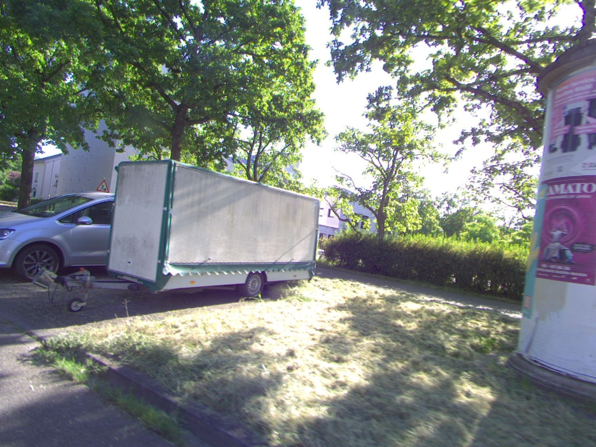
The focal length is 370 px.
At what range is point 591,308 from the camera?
4001mm

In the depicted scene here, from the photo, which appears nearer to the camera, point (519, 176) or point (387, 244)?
point (519, 176)

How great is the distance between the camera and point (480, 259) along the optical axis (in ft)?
47.1

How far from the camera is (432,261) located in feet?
51.5

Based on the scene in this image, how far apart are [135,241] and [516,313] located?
34.5 ft

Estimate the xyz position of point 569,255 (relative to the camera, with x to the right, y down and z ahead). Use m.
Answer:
(3.19, 0.36, 4.21)

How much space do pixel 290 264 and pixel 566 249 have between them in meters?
5.25

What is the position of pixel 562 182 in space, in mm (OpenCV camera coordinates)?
(3216, -483, 4384)

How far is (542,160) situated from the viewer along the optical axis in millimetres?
4831

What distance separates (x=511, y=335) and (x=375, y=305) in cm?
268

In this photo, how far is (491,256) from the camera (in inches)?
563

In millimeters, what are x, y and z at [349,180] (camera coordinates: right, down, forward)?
(2649, -2125, 18795)

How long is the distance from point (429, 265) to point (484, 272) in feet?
6.99

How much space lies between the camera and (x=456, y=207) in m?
65.1

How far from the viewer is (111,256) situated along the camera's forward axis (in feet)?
20.9

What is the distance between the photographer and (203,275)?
6262 millimetres

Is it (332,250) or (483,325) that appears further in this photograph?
(332,250)

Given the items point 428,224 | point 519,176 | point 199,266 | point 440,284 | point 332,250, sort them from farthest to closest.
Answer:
point 428,224, point 332,250, point 440,284, point 519,176, point 199,266

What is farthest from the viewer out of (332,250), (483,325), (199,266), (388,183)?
(332,250)

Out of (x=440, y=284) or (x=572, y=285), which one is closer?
(x=572, y=285)

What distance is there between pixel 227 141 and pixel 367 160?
22.4 feet

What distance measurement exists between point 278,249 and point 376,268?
10.6 meters

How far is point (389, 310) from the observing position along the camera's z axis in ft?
25.8
